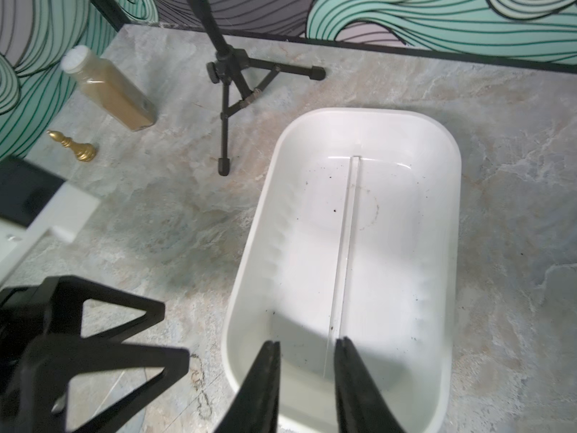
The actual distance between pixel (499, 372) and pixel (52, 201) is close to 14 in.
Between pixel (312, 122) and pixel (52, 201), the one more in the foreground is pixel (52, 201).
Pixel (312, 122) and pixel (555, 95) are 11 in apart.
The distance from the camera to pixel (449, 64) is 12 in.
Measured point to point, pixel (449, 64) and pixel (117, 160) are 19 in apart.
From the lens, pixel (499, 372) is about 8 in away.
